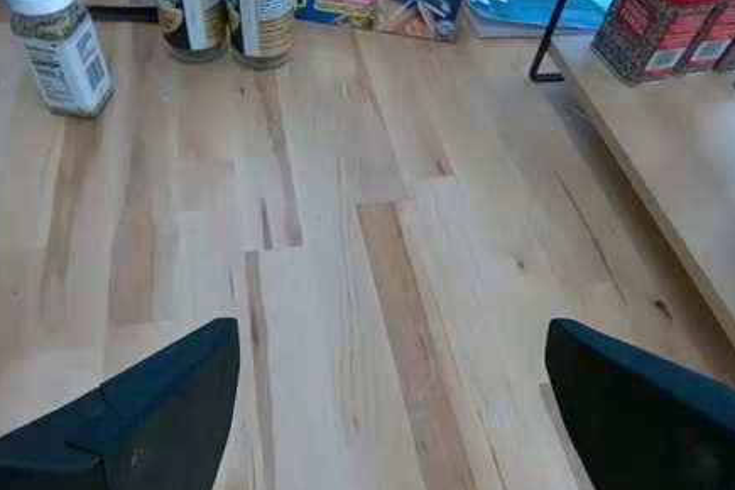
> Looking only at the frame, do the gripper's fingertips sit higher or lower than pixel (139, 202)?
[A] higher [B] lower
B
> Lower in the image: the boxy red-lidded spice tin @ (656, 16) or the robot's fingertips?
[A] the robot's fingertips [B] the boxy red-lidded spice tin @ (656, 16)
A
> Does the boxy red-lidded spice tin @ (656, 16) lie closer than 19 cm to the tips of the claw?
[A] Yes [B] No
B
